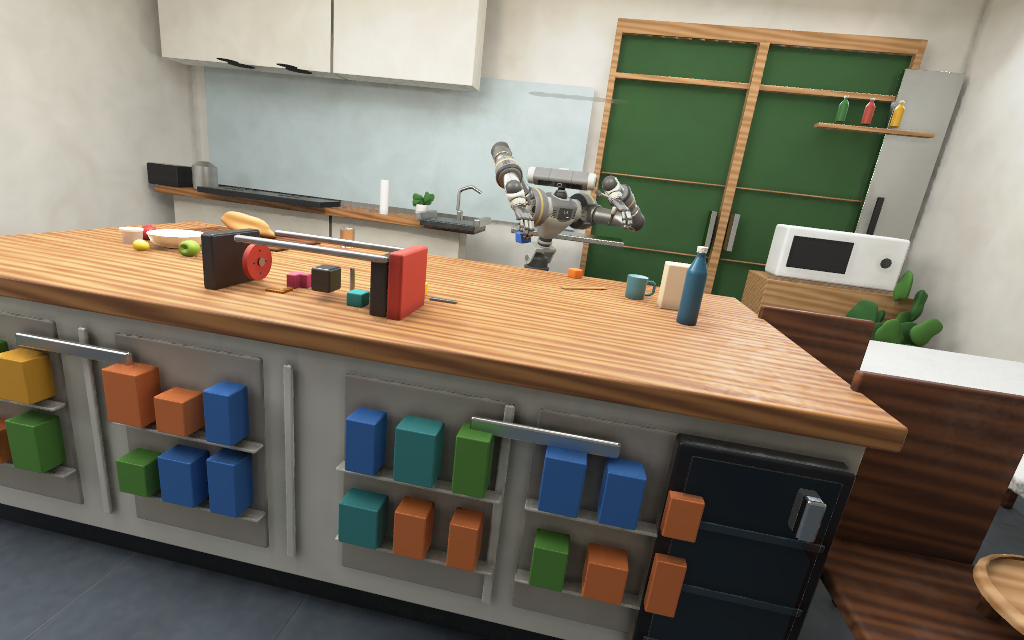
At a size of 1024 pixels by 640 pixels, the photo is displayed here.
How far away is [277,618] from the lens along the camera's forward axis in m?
1.39

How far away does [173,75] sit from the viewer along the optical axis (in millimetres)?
4295

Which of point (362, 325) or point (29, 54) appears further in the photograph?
point (29, 54)

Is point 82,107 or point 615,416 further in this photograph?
point 82,107

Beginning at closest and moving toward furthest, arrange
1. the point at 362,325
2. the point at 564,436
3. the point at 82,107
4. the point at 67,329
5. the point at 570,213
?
1. the point at 564,436
2. the point at 362,325
3. the point at 67,329
4. the point at 570,213
5. the point at 82,107

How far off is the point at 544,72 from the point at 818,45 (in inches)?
80.46

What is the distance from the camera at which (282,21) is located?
12.164 feet

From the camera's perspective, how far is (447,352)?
1107 millimetres

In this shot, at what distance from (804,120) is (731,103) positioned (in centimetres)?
56.9

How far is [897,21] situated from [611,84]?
2.07 m

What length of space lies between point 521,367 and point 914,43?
4255 mm

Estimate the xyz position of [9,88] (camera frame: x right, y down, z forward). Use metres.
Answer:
(-3.308, -1.524, 3.139)

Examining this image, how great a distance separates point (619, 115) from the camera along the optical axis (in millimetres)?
3919

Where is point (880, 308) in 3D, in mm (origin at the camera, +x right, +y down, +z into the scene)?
(2510, -78, 3248)

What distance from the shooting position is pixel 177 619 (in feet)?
4.43

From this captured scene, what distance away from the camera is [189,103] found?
4504 millimetres

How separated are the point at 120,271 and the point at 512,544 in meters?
1.41

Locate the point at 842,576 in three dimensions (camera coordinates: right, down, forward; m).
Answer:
(0.780, 0.606, 1.125)

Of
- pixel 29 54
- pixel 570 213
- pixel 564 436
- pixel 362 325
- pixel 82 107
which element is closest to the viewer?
pixel 564 436

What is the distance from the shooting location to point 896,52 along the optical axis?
11.341ft

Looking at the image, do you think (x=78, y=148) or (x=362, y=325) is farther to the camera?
(x=78, y=148)

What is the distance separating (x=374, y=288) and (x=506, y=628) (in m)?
1.04

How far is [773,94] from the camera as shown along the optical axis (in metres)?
3.70
